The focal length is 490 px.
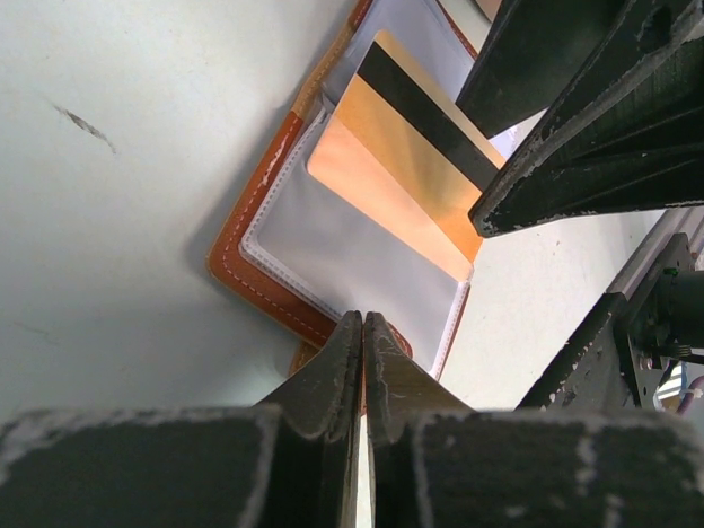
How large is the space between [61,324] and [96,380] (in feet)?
0.049

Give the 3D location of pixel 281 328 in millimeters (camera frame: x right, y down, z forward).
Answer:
(-21, 19, 146)

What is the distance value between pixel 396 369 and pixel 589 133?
0.087m

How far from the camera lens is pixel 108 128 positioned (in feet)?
0.387

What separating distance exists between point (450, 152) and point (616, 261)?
0.228 m

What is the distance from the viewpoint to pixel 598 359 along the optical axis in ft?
1.001

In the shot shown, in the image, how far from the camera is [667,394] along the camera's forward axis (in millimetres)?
392

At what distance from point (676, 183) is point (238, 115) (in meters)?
0.131

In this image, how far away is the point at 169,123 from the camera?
128mm

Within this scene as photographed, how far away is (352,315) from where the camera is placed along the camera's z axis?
0.142 m

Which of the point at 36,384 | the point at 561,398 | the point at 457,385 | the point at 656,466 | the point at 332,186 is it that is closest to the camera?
the point at 656,466

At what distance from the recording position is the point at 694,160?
5.44 inches

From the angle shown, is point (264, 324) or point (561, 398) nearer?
point (264, 324)

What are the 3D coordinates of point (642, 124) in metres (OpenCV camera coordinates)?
(0.080, -0.039, 0.131)

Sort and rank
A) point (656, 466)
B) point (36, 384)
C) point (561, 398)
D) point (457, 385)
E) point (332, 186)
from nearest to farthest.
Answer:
point (656, 466) → point (36, 384) → point (332, 186) → point (457, 385) → point (561, 398)

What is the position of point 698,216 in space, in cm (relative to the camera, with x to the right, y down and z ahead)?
(38.5, -5.3, 52.1)

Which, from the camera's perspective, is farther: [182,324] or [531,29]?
[531,29]

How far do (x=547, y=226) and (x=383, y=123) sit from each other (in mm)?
150

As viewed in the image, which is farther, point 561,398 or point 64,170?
point 561,398

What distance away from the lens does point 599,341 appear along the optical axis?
30.7 centimetres

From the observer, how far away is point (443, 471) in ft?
0.102

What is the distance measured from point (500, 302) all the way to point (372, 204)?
103 mm

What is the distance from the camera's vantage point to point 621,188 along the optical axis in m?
0.148
